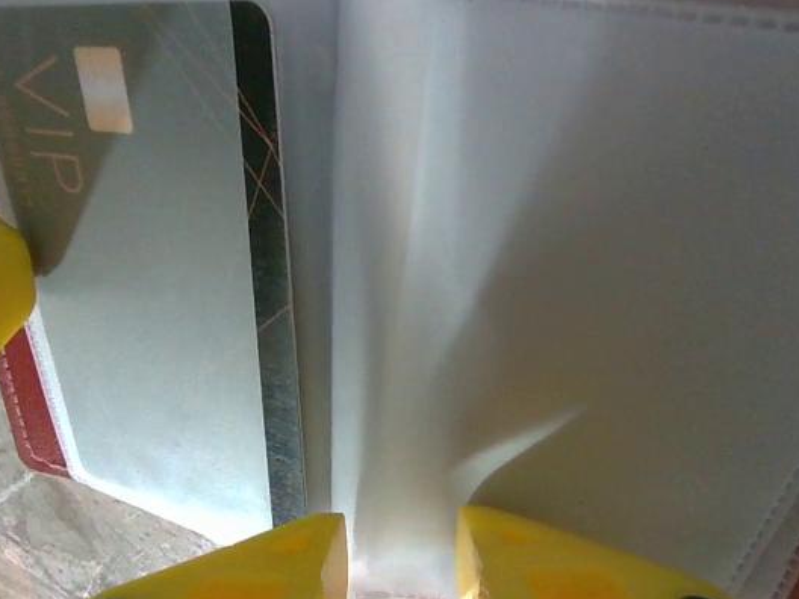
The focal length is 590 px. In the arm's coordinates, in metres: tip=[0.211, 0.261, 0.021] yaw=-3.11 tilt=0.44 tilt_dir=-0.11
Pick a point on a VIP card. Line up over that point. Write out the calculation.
VIP card: pixel (121, 254)
Going straight down, the gripper lands at: (409, 525)
Error right in the picture: about -0.047 m
Error up in the picture: about 0.042 m
Picture right, in the arm's axes = (cos(yaw), sin(yaw)) = (cos(-3.11), sin(-3.11)) = (-1.000, -0.032)
Picture up, in the arm's axes = (-sin(yaw), cos(yaw)) = (0.032, -1.000)
Move = error right * picture right + error up * picture up = -0.047 * (-1.000, -0.032) + 0.042 * (0.032, -1.000) = (0.048, -0.040) m
Target = tip + move = (0.211, 0.261) + (0.048, -0.040) = (0.259, 0.221) m
Distance to move = sqrt(0.048^2 + (-0.040)^2) = 0.062 m
Lined up before moving (within 0.02 m)? 0.062 >= 0.02, so no
